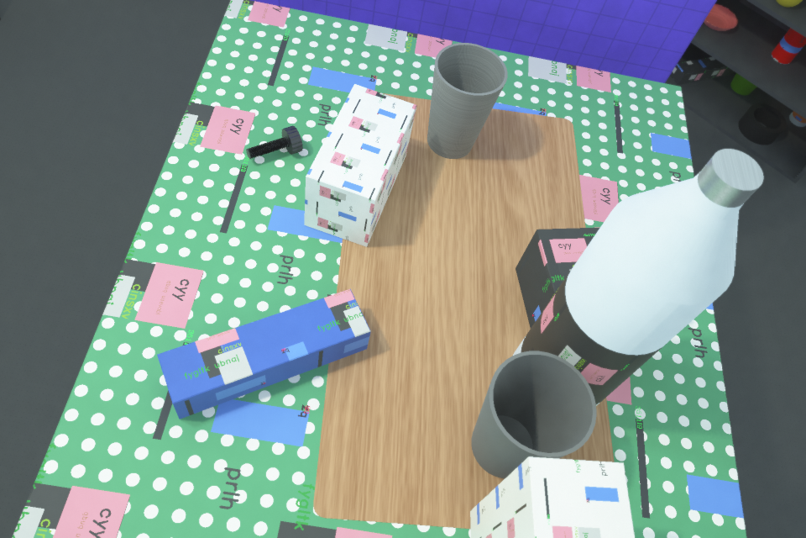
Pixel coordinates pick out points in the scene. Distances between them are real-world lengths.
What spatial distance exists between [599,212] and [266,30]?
46.0 cm

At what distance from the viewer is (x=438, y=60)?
2.258ft

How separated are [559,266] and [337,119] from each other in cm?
25.7

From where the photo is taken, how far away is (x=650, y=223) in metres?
0.41

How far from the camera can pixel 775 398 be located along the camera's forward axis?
56.41 inches

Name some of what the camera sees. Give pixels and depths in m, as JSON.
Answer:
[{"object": "cup", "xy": [532, 413], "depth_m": 0.587}]

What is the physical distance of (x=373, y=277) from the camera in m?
0.67

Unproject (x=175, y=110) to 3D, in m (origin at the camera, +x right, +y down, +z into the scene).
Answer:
(-0.544, -0.379, 1.607)

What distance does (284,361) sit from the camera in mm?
567

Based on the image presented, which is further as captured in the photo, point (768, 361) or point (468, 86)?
point (768, 361)

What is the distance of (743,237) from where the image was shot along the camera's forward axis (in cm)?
165.7

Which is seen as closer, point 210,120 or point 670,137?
point 210,120

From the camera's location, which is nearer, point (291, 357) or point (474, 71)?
point (291, 357)

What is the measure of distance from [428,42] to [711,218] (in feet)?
1.83

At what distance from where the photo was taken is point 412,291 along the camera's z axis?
0.67 m

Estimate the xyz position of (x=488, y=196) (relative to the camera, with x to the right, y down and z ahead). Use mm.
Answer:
(94, -80, 744)

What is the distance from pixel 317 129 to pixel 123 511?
1.432ft

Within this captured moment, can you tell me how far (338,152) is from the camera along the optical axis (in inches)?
25.23
